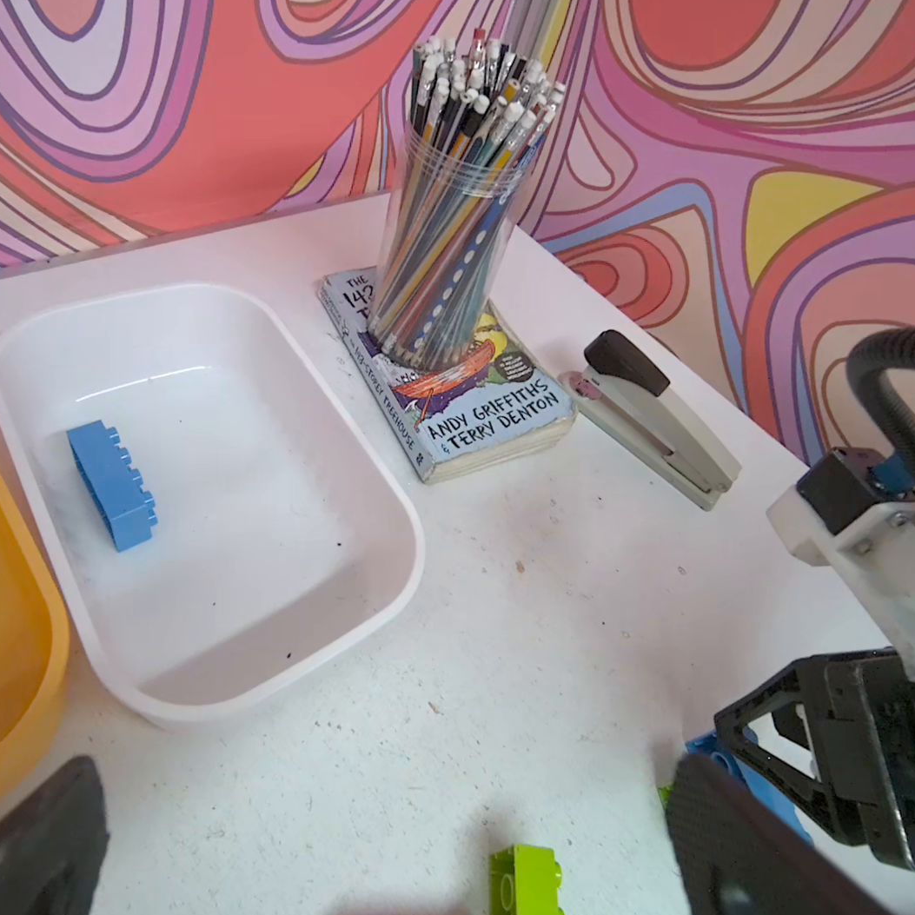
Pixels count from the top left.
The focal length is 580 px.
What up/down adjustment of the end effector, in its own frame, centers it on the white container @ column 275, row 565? down by 4.6 inches
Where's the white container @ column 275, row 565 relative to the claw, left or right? left
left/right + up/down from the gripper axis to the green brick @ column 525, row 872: right by 2.4 inches, down by 6.9 inches
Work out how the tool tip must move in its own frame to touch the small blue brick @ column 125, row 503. left by 5.3 inches, down by 2.7 inches, forward by 8.1 inches
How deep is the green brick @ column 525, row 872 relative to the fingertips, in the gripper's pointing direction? about 3.5 inches
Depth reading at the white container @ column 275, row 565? about 13.5 inches
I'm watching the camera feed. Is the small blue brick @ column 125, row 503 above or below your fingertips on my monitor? above
